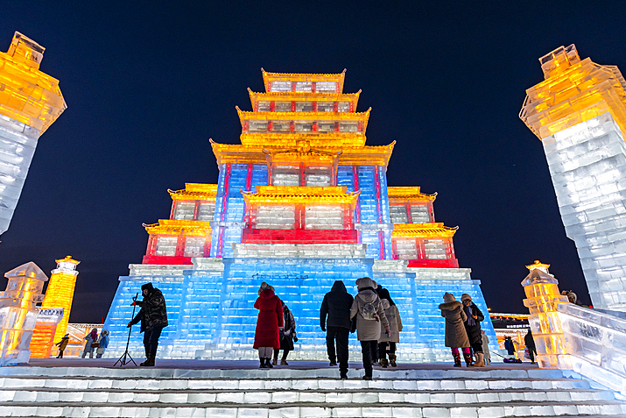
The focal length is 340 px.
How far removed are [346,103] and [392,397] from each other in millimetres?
23288

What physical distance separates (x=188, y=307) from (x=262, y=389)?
449 inches

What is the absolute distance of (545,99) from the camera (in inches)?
425

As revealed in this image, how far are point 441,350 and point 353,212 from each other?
8050 millimetres

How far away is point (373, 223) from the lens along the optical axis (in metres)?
21.5

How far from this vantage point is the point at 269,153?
21.6 metres

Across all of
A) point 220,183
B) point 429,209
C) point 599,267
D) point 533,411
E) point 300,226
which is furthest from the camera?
point 429,209

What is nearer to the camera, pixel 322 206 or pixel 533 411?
pixel 533 411

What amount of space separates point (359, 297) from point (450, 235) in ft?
70.2

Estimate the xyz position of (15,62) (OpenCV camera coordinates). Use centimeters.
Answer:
(-855, -416, 1002)

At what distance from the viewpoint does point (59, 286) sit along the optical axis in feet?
84.3

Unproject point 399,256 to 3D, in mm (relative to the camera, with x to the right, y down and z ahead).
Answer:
(6439, 3597, 25648)

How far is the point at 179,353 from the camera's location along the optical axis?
13.6 m

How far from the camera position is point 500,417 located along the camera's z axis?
4659 millimetres

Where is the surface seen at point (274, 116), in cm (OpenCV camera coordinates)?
(-274, -646, 2468)

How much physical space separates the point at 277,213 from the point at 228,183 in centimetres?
571

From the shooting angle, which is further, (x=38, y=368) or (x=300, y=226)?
(x=300, y=226)

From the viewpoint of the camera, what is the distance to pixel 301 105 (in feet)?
84.6

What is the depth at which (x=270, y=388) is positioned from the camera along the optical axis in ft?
17.2

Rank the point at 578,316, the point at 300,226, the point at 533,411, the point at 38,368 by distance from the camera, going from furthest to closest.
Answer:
1. the point at 300,226
2. the point at 578,316
3. the point at 38,368
4. the point at 533,411

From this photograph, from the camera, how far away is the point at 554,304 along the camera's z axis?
7.60 metres

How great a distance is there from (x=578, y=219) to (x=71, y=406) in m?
11.9

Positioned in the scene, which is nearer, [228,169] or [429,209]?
[228,169]
